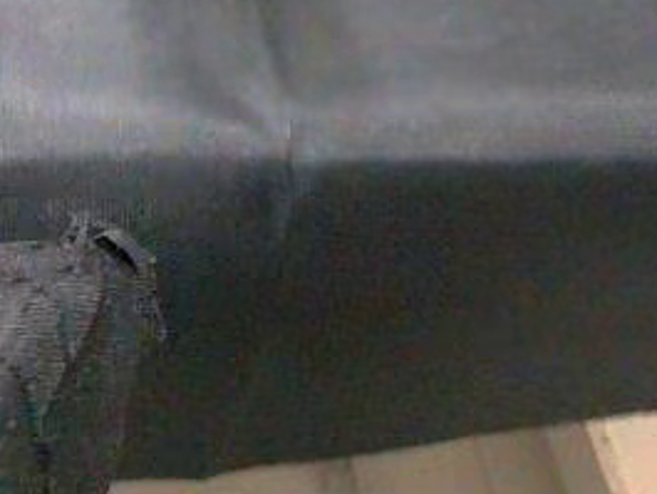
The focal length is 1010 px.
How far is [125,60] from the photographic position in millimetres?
203

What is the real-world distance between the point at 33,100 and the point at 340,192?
0.062m

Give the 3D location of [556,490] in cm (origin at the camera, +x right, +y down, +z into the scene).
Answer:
(21.4, 22.9, 95.3)

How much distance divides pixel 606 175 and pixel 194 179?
0.091 m

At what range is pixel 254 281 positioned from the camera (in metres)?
0.215

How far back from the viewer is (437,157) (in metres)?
0.209

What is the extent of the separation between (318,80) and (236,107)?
2.0cm

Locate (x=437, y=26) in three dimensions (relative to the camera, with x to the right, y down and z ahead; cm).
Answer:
(2.5, -5.1, 22.8)

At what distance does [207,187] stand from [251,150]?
0.011 meters

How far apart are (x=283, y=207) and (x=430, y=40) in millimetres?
55

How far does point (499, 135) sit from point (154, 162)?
0.073m

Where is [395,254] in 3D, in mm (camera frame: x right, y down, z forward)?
(14, 2, 220)

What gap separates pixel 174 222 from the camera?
0.655ft

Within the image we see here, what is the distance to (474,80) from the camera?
0.728 ft

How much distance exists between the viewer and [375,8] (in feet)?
0.743

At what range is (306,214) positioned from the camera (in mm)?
206

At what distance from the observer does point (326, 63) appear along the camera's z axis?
0.214 m

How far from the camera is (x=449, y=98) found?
217 mm
